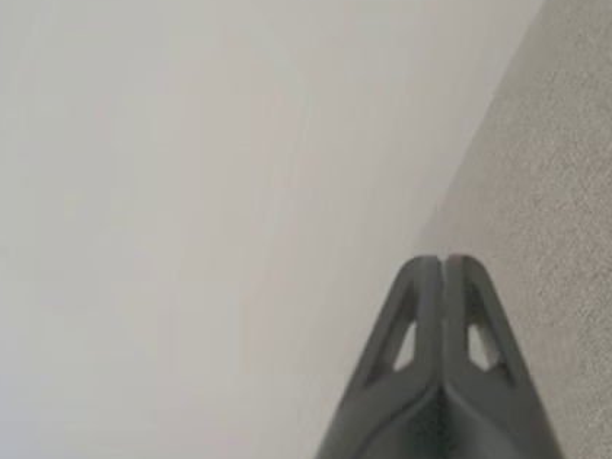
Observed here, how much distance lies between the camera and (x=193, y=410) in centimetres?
92.7

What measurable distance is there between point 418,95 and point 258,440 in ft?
1.744

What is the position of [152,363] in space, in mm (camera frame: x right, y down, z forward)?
(-166, 147, 868)

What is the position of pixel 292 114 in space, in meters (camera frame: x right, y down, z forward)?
(-0.011, -0.103, 0.655)

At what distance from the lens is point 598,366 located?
0.228 m

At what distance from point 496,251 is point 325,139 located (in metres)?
0.362

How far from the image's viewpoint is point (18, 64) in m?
0.627

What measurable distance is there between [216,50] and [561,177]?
0.400 metres

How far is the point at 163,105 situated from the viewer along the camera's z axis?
0.650 m

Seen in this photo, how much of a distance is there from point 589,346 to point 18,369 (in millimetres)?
765

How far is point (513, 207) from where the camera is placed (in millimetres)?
322

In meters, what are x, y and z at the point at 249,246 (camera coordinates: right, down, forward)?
(-0.053, 0.017, 0.756)

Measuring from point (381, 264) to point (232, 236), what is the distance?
15.4cm

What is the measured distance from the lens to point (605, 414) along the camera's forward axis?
0.717ft

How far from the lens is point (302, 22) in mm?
598

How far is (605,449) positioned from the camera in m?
0.216

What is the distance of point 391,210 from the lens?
720 mm
